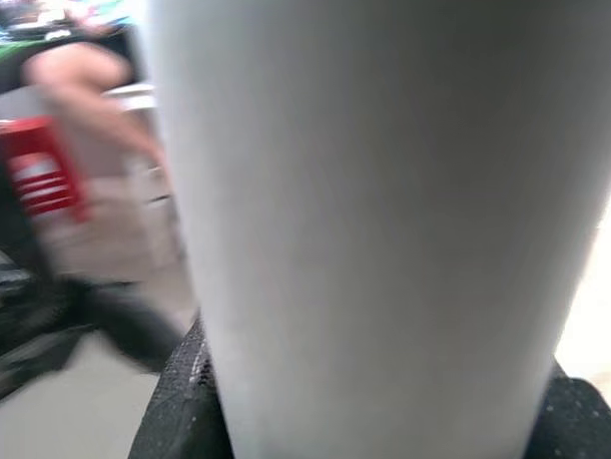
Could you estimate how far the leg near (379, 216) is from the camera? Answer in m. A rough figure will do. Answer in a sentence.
The leg near (379, 216) lies at roughly 0.04 meters from the camera.

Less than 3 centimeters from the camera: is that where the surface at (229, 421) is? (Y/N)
N.

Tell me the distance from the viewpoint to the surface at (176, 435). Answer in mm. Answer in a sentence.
From the lens, the surface at (176, 435) is about 58 millimeters away.

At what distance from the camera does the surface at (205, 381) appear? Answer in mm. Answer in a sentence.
The surface at (205, 381) sits 63 millimeters from the camera.

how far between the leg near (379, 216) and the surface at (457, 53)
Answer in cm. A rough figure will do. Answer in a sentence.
From the leg near (379, 216) to the surface at (457, 53) it is 2 centimeters.

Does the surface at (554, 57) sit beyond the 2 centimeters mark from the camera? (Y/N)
Y.

